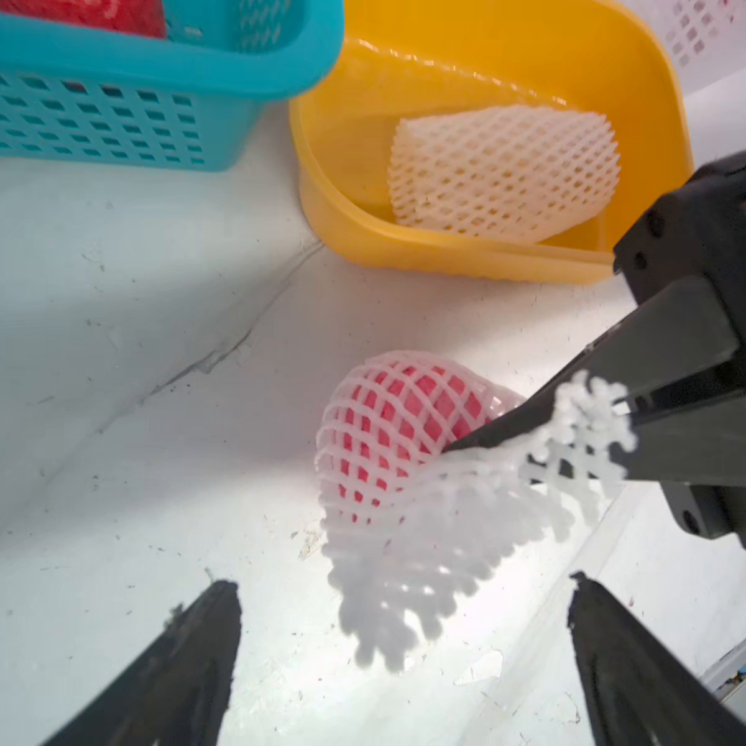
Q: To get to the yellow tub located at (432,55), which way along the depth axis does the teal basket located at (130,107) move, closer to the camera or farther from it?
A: farther
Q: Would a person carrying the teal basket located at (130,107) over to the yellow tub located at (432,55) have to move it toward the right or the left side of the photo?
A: right
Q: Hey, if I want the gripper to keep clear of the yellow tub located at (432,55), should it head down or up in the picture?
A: down
